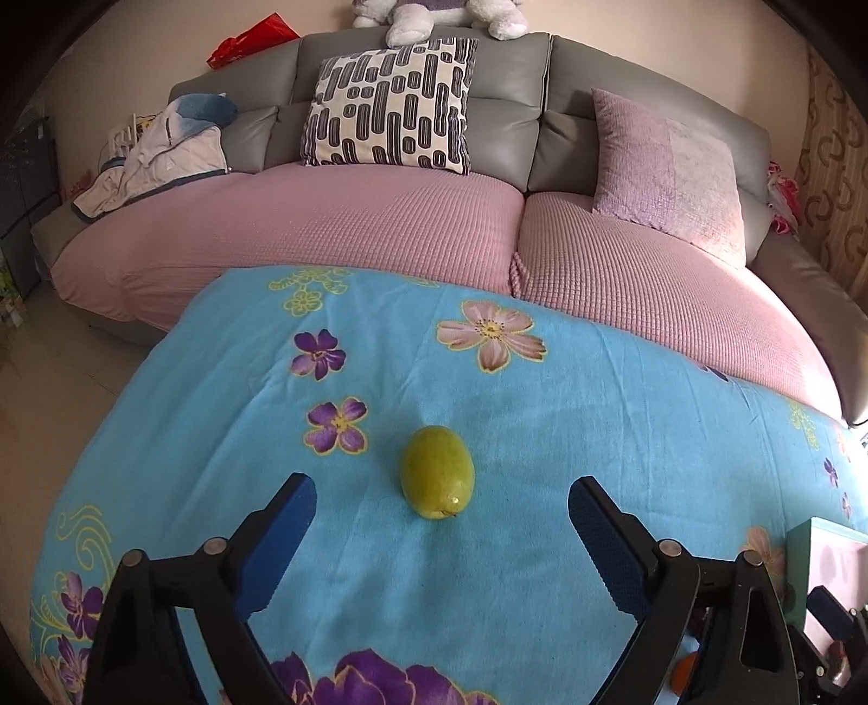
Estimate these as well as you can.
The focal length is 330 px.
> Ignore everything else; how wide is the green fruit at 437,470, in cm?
It measures about 3.9 cm.
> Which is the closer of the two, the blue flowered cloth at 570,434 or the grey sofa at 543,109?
I'd say the blue flowered cloth.
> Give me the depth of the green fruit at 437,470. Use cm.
It's 16.0 cm away.
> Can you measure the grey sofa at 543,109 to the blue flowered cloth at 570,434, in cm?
I'd say 88.0 cm.
